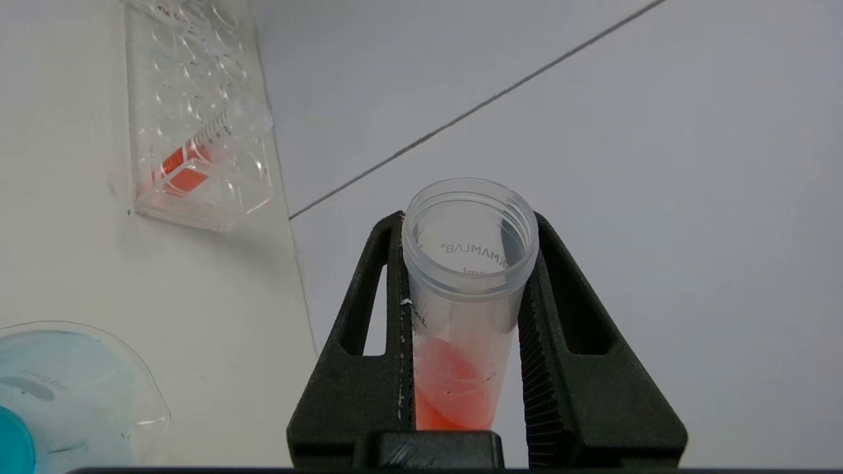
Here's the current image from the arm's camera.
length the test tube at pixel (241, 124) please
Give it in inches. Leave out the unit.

4.0

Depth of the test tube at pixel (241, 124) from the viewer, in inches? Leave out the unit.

12.2

